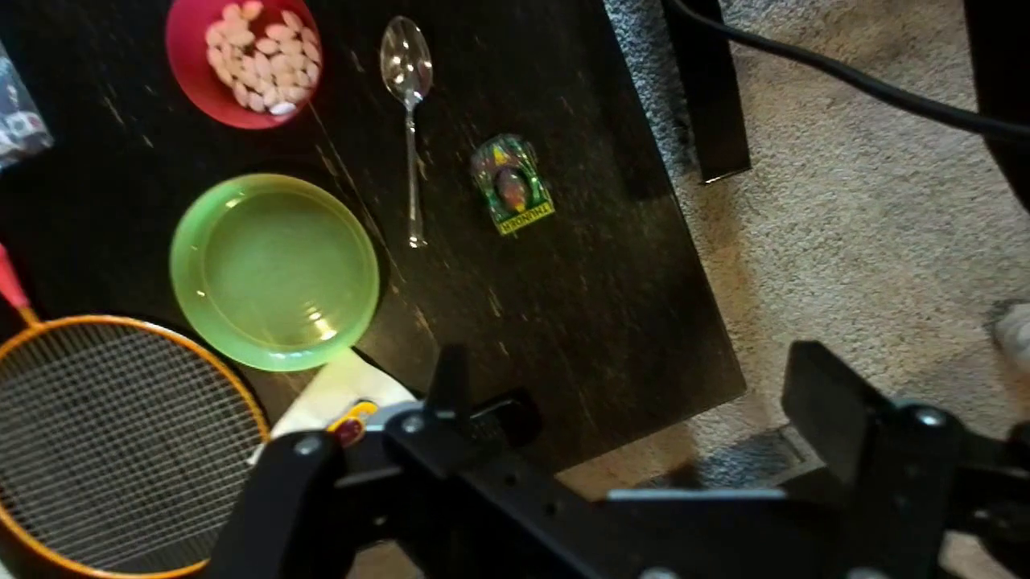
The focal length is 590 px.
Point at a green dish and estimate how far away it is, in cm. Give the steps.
Location: (273, 256)
Edge pixels: (217, 185), (329, 358)
Span in pixels = sqrt((329 - 217)**2 + (358 - 185)**2) = 206 px
True span ~ 18.7 cm
Depth = focal length * true span / span in pixels = 590 * 18.7 / 206 = 53.6 cm
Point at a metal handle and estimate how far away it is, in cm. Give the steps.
Location: (416, 238)
Edge pixels: (413, 110), (417, 247)
Span in pixels = sqrt((417 - 413)**2 + (247 - 110)**2) = 137 px
True span ~ 12.3 cm
Depth = focal length * true span / span in pixels = 590 * 12.3 / 137 = 53.0 cm
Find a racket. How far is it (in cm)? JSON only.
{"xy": [133, 427], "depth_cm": 59.6}
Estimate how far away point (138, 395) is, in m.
0.588
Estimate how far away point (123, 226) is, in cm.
54.7
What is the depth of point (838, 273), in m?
0.968
